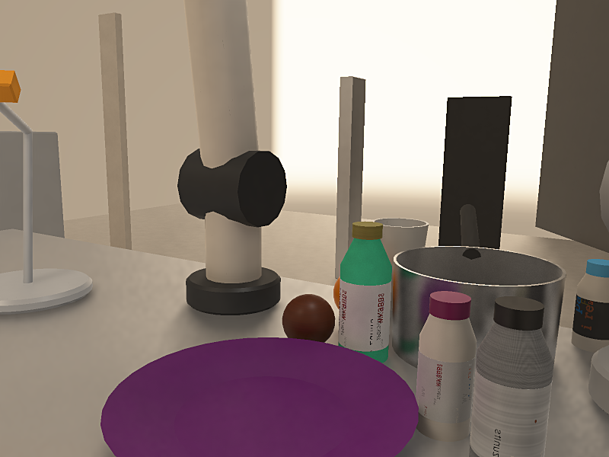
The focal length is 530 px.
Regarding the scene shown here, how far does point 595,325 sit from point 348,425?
0.316 m

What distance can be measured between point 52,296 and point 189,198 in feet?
0.704

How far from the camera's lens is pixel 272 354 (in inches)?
20.33

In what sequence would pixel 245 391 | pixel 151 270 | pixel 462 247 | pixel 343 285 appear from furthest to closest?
1. pixel 151 270
2. pixel 462 247
3. pixel 343 285
4. pixel 245 391

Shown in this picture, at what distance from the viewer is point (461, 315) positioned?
388 mm

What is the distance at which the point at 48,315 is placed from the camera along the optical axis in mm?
654

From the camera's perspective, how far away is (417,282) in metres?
0.508

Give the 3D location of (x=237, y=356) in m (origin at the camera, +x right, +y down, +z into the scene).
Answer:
(-0.064, 0.123, 0.511)

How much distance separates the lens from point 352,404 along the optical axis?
0.439 meters

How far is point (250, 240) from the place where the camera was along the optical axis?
680 millimetres

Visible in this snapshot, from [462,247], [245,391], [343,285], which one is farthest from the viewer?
[462,247]

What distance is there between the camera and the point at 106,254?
98.2 centimetres

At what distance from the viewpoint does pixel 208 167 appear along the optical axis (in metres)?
0.660

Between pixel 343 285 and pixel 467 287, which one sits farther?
pixel 343 285

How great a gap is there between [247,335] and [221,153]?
220 mm

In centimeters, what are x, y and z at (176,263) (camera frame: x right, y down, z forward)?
(-22.3, 6.0, 92.2)

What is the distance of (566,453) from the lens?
1.264ft

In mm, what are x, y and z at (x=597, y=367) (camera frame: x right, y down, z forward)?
(250, 119, 454)

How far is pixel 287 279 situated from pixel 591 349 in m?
0.426

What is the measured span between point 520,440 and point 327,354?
0.207 m

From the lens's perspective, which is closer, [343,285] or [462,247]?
[343,285]

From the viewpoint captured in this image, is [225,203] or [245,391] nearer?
[245,391]

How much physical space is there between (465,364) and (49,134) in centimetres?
159.5
